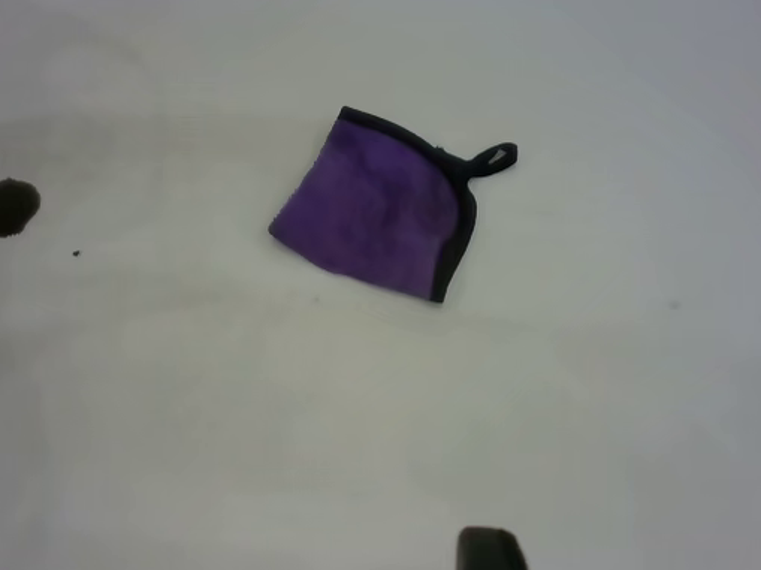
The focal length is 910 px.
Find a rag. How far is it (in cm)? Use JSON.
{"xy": [368, 222], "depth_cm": 58.2}
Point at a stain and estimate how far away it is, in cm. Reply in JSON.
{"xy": [6, 207], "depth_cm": 58.8}
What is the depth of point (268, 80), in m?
0.652
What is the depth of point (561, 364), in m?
0.541
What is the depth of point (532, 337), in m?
0.550
